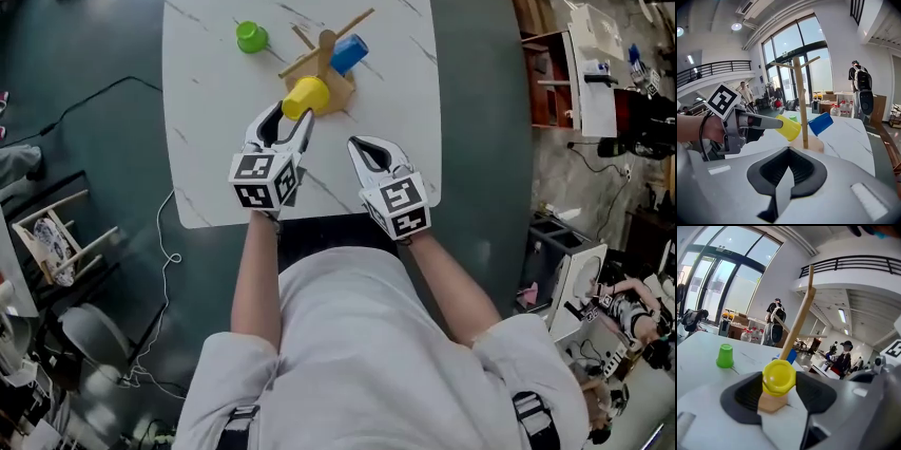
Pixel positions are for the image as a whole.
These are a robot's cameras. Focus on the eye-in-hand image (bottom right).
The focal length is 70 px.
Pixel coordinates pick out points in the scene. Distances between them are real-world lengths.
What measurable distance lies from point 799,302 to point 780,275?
1.464 meters

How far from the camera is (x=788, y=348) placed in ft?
0.574

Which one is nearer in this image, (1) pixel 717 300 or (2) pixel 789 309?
(1) pixel 717 300

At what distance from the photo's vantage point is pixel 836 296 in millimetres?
2014

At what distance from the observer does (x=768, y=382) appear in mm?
82

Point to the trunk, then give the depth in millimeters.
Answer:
(797, 325), 163 millimeters

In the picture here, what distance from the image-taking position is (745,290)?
75.98 inches

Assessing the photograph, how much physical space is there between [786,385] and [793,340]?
104 mm

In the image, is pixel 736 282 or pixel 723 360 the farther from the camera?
pixel 736 282

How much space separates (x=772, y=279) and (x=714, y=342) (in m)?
2.830

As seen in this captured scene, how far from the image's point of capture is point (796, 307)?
316.6 centimetres

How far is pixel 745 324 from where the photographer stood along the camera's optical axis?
6.116ft

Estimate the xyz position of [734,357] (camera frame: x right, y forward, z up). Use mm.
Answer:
(-253, 270, -95)

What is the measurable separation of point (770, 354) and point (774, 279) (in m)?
2.848

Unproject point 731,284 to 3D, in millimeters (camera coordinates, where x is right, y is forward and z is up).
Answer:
(-1872, 1552, 1833)

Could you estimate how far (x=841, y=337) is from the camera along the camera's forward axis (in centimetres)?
488.1

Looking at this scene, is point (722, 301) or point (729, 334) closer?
point (729, 334)

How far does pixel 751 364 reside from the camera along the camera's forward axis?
0.292 meters

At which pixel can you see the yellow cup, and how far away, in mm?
[778,377], 87 mm
